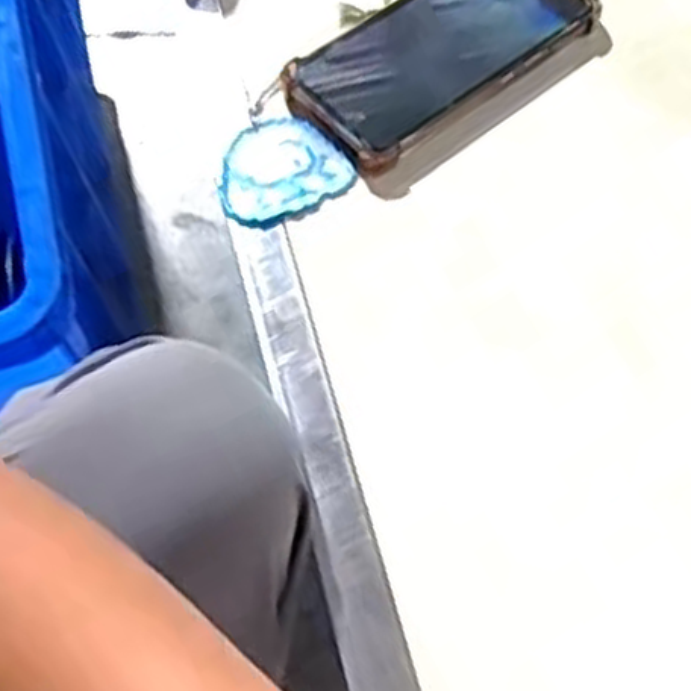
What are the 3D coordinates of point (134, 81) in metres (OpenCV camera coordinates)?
(-0.231, -0.293, 1.225)

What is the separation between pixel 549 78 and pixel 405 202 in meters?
0.11

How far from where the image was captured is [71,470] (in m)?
0.39

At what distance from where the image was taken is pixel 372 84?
1.763 feet

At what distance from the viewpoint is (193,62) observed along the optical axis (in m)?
1.21

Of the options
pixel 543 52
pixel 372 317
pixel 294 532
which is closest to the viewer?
pixel 294 532

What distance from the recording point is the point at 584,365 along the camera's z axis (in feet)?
1.56

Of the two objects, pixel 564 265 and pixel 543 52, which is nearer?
pixel 564 265

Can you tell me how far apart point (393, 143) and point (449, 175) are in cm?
3.2

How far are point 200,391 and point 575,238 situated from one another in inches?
7.58

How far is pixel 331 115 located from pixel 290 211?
0.175 feet

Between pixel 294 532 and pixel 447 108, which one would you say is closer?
pixel 294 532

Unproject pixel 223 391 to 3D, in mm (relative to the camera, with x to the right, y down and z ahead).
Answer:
(-45, 17, 418)

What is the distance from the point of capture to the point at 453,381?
0.48m

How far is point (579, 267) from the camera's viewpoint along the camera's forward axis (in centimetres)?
49.5

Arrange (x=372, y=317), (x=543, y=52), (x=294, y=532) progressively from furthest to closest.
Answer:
(x=543, y=52) → (x=372, y=317) → (x=294, y=532)

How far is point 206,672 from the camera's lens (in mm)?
285

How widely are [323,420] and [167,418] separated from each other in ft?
0.25

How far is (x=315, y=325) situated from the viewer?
0.48 m

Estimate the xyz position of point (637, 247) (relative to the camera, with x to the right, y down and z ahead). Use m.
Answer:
(0.136, -0.046, 0.494)

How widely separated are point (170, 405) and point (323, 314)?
0.10m

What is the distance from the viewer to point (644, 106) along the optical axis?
0.53 m
